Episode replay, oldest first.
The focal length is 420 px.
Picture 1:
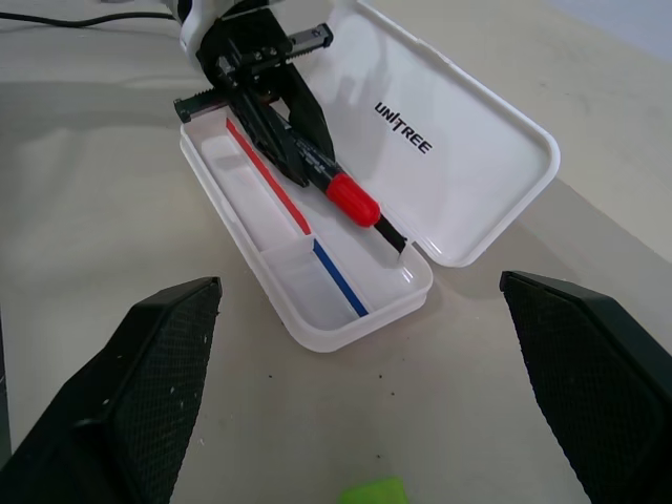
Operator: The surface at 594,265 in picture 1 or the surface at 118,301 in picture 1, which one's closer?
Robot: The surface at 118,301 in picture 1.
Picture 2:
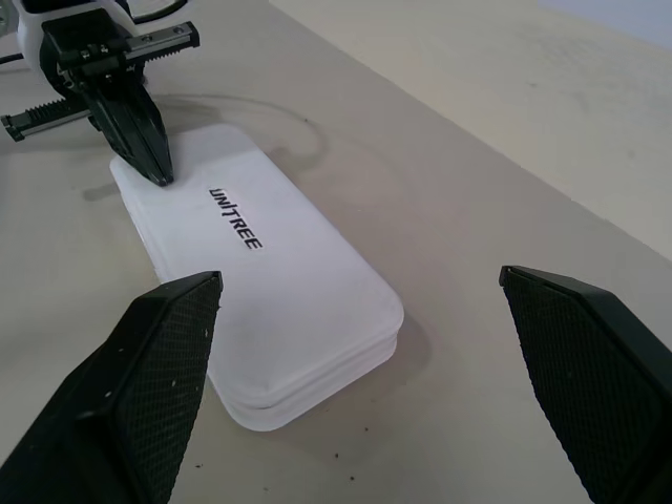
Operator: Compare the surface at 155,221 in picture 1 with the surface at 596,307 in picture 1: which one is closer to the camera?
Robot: The surface at 596,307 in picture 1.
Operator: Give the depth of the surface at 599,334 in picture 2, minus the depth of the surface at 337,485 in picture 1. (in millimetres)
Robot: -101 millimeters.
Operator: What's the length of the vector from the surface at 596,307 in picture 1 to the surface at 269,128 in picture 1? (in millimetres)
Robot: 209 millimeters.
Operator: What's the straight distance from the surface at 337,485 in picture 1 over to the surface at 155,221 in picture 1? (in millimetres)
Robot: 175 millimeters.
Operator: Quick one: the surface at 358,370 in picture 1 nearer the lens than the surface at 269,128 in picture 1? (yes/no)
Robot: Yes.
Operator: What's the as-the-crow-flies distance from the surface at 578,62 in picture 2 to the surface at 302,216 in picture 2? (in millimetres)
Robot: 441 millimeters.
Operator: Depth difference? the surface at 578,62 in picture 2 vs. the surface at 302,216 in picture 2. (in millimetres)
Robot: 250 millimeters.
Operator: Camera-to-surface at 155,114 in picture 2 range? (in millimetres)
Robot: 246 millimeters.
